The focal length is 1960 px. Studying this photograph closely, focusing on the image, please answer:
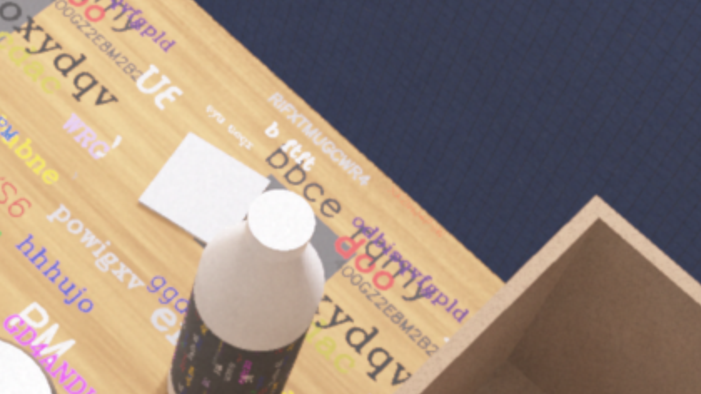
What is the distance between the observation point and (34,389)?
3.229ft

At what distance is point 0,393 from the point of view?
980mm

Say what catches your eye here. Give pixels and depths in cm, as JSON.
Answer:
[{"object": "bottle", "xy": [247, 318], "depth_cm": 91.0}]

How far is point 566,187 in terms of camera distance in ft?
5.27

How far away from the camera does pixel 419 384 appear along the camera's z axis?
2.877 feet

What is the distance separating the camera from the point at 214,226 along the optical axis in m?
1.08
